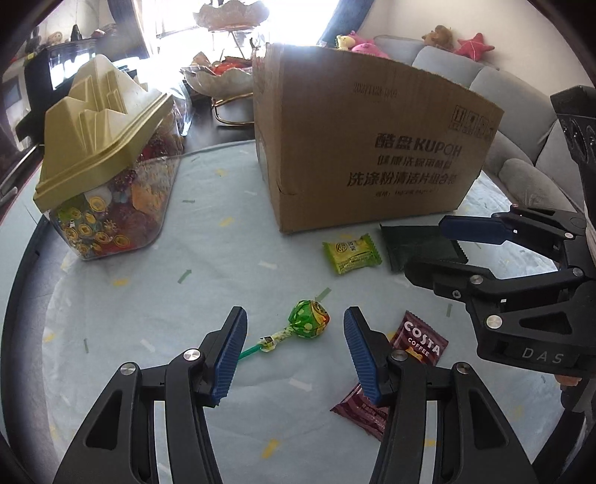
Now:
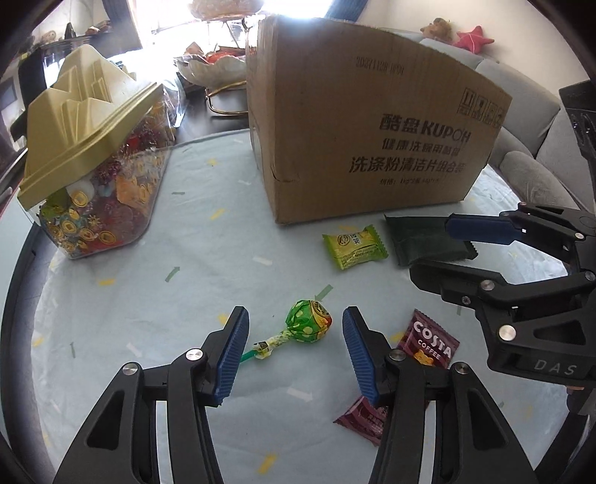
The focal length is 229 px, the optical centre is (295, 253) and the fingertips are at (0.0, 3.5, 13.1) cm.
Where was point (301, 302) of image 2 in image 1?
[302, 302]
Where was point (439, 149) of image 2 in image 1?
[431, 163]
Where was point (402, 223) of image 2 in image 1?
[397, 232]
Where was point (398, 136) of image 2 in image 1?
[392, 153]
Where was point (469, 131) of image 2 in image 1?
[461, 145]
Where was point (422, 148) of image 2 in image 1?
[414, 163]
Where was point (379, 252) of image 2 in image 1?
[374, 258]
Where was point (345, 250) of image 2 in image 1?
[342, 256]
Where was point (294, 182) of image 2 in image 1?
[298, 195]
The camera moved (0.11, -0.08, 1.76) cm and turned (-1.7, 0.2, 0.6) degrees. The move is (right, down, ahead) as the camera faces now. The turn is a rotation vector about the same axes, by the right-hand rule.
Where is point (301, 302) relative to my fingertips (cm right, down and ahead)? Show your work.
Match in image 1: (302, 302)
Lens distortion: small
Without the rotation = (302, 302) rotated by (1.7, -0.2, -0.6) degrees = (302, 295)
Parallax in y = 295 − 302 = -7 px, too small to triangulate
Estimated depth ≈ 12.6 cm
Right of the camera = (x − centre x) × depth / focal length = (301 − 295) × 12.6 / 229 = 0.3 cm
Down from the camera = (y − centre y) × depth / focal length = (302 − 253) × 12.6 / 229 = 2.7 cm
Offset = (right, down, depth) − fingertips = (0.3, 2.7, 12.6) − (0.0, 3.5, 13.1) = (0.3, -0.8, -0.5) cm
Would the fingertips close on that exact spot? yes
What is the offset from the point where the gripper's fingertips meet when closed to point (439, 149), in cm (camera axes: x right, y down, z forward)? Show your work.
Match in image 1: (431, 163)
Lens distortion: too large to triangulate
Estimated depth ≈ 14.6 cm
Right of the camera ≈ 11.8 cm
Down from the camera ≈ -8.5 cm
Offset = (right, down, depth) − fingertips = (11.8, -8.5, 14.6) − (0.0, 3.5, 13.1) = (11.8, -12.0, 1.5) cm
Would the fingertips close on that exact spot? no
